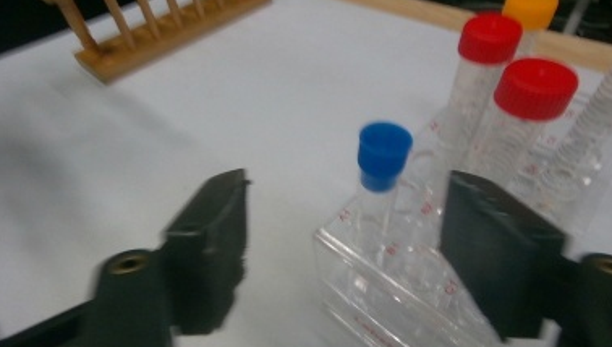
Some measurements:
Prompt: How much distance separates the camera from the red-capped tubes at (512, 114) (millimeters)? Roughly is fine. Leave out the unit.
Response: 110

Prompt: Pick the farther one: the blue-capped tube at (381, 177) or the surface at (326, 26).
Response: surface at (326, 26)

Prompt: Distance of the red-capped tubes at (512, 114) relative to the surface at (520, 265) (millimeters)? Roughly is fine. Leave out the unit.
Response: 60

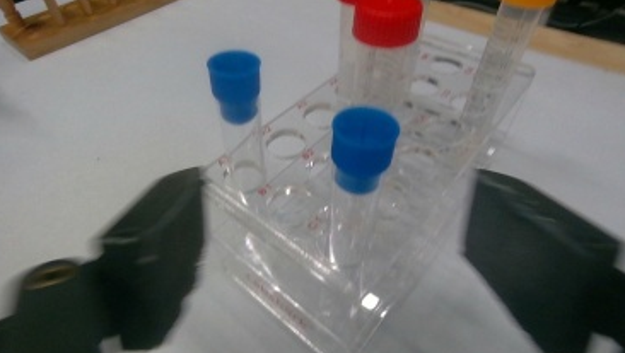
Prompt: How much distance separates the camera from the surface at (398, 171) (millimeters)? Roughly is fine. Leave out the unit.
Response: 144

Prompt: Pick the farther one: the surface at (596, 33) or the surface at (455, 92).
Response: surface at (596, 33)

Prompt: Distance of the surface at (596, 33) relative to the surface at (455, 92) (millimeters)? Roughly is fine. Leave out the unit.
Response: 1768

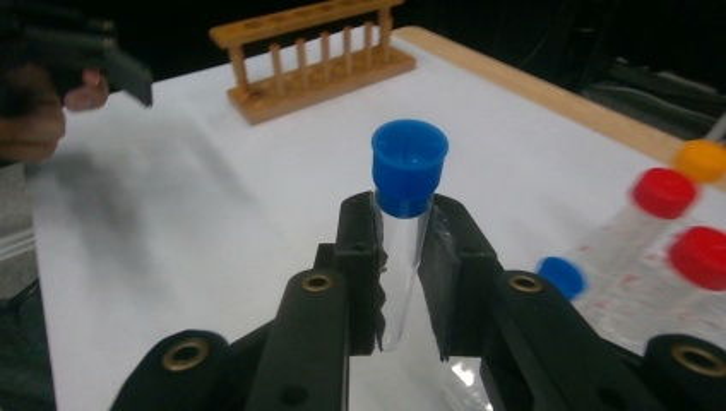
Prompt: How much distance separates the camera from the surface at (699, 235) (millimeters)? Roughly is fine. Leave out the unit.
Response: 128

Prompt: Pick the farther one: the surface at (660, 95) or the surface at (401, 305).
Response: surface at (660, 95)

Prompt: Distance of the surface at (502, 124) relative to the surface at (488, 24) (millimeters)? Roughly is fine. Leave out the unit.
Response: 1224

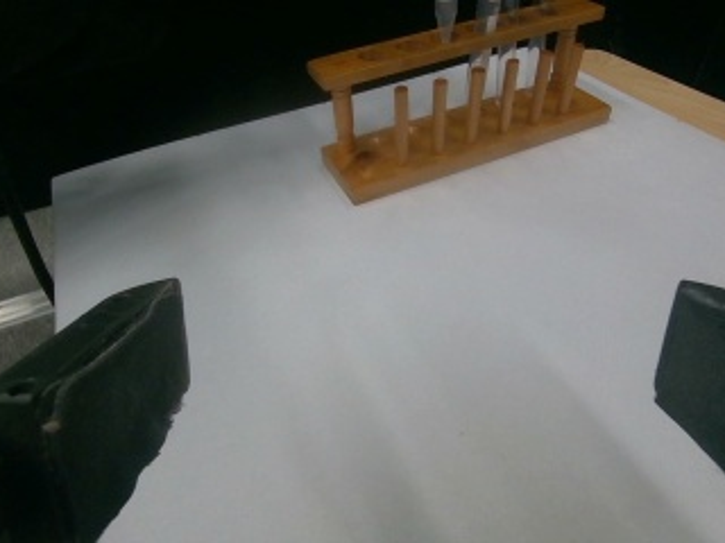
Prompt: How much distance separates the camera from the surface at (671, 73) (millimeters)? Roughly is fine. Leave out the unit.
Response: 1290

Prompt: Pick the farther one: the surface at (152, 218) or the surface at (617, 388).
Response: surface at (152, 218)

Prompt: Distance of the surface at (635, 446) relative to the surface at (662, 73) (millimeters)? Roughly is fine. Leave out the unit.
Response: 1423

